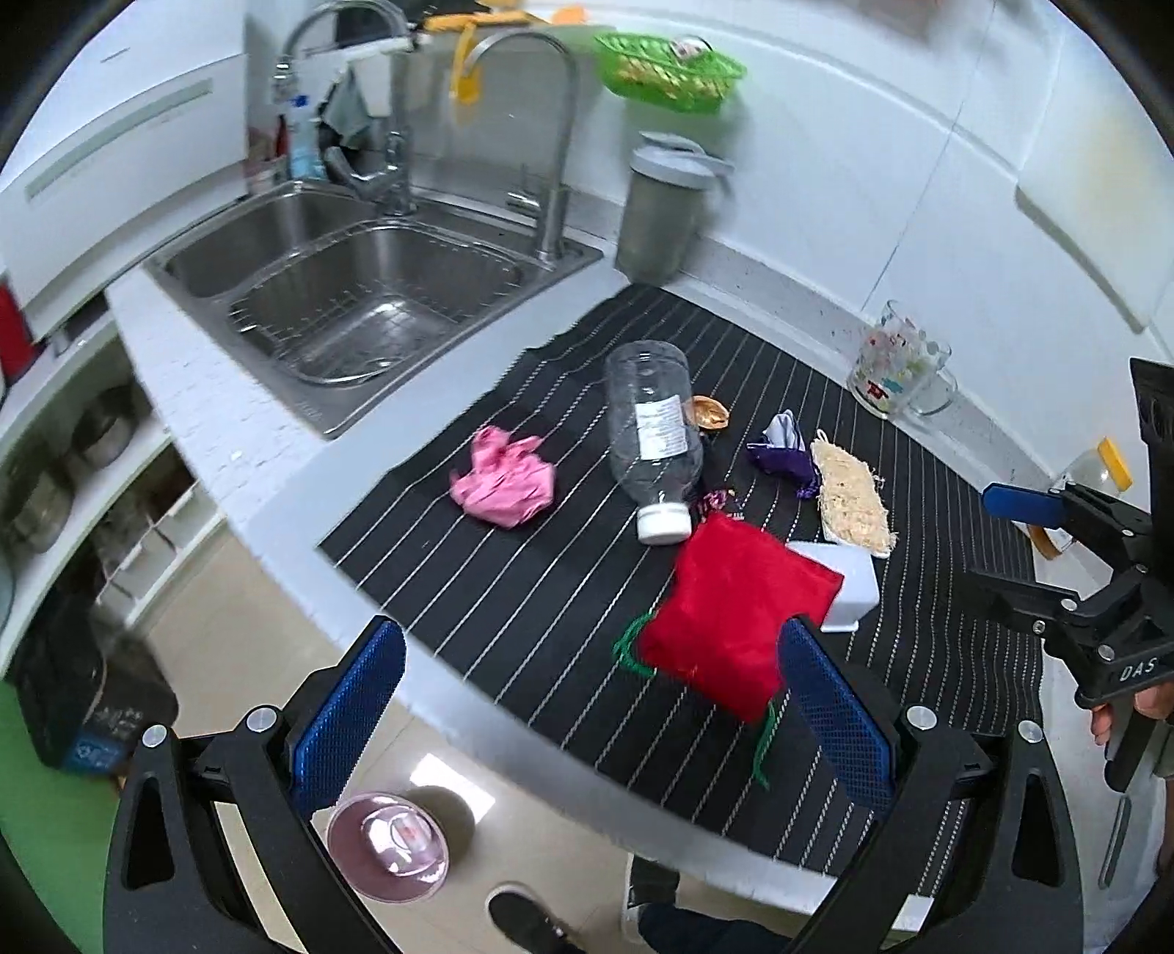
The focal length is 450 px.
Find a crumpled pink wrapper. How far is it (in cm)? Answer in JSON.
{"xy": [503, 489], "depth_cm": 24.9}
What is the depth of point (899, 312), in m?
0.38
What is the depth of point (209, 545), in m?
0.93
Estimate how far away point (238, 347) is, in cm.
32.2
